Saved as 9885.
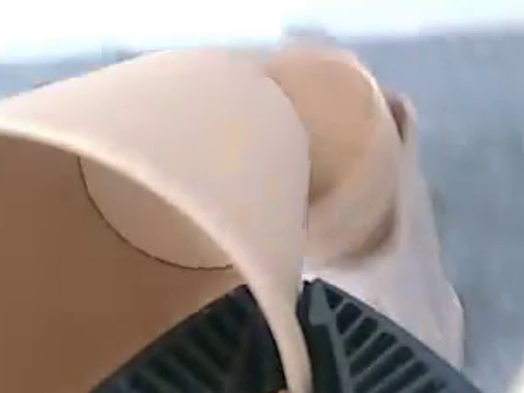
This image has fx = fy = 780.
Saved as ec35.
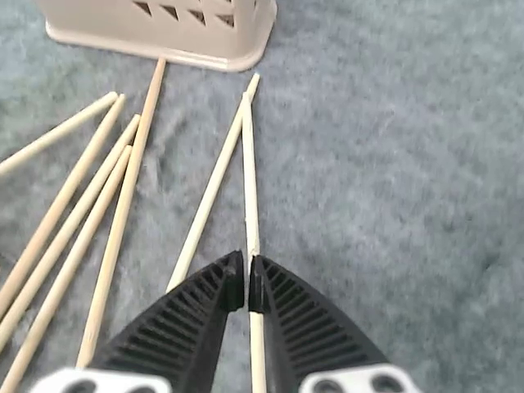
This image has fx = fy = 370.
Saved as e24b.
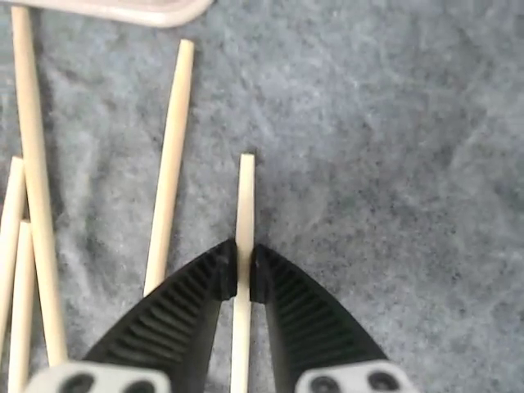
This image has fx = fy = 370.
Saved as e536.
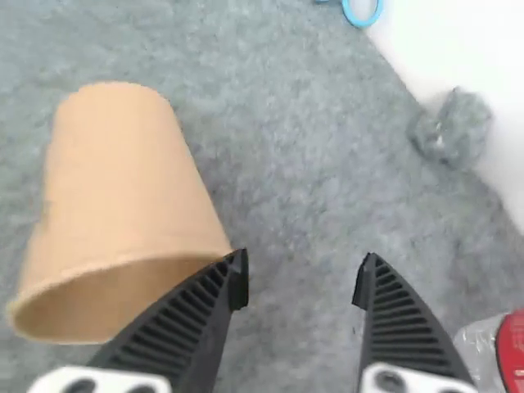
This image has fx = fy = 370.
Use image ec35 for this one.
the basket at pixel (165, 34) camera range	21.5 centimeters
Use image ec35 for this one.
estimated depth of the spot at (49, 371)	15.6 centimeters
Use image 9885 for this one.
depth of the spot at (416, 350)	11.0 centimeters
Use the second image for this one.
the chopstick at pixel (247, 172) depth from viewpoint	19.1 centimeters
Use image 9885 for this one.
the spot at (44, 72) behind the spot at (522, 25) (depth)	12.2 centimeters
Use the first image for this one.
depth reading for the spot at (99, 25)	55.8 centimeters
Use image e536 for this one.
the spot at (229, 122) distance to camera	22.0 centimeters
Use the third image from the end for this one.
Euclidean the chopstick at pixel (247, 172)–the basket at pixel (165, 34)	9.9 centimeters
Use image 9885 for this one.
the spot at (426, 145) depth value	45.7 centimeters
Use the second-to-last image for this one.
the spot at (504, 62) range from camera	10.9 centimeters
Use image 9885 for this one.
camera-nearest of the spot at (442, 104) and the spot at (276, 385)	the spot at (276, 385)
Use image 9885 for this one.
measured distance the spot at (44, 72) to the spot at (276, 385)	52.4 centimeters
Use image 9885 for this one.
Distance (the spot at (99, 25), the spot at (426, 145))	25.1 centimeters
